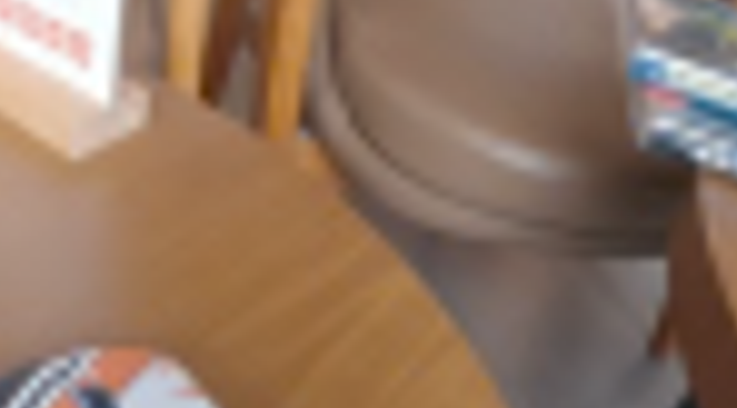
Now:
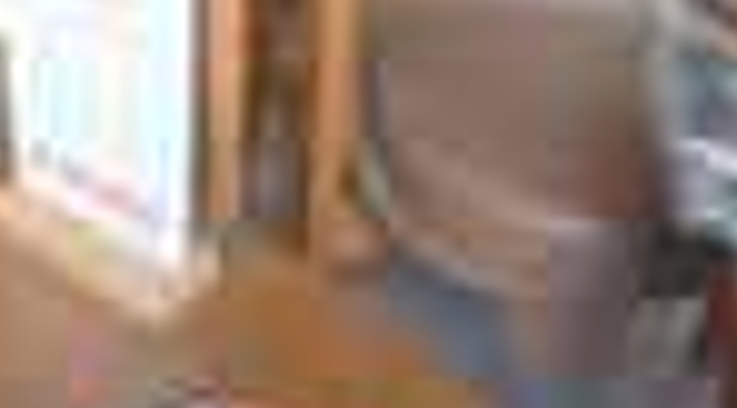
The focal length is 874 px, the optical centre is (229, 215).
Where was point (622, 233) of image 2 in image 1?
[584, 174]
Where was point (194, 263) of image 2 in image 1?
[121, 102]
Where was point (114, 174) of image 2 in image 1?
[49, 3]
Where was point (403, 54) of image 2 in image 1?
out of view
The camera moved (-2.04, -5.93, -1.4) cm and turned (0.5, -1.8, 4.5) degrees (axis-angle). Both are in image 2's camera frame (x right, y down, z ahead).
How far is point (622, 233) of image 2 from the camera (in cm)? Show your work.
Same point in image 1: (584, 174)
Lens distortion: too large to triangulate
Depth by eye ≈ 60.9 cm
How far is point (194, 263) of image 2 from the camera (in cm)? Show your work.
Same point in image 1: (121, 102)
Lens distortion: small
Without the rotation = (121, 102) rotated by (-0.5, 1.8, -4.5) degrees = (141, 118)
Parallax in y = 118 - 263 = -145 px
Pixels from centre = 118 - 215 = -97 px
Depth = (focal length × move down - pixels from centre × move ahead) / parallax = (874 × (-5.93) - (-97) × (-1.4)) / (-145) = (-5182.82 - 135.8) / (-145) = -5318.62 / (-145) = 36.7 cm
